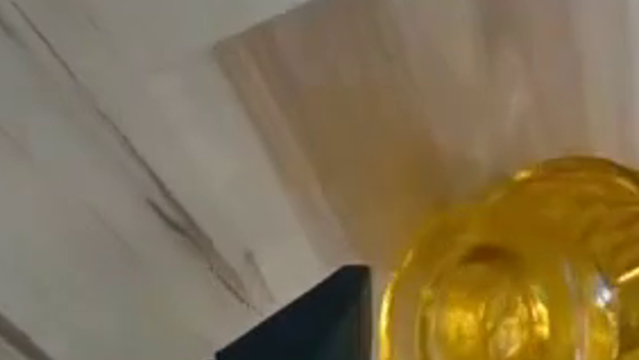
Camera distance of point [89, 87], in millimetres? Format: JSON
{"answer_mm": 126}

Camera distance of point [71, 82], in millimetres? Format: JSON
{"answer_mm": 125}

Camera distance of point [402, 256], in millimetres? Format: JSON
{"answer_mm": 171}

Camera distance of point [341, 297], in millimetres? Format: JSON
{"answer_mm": 91}

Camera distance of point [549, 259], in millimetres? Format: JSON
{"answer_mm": 129}

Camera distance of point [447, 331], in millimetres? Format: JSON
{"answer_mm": 134}

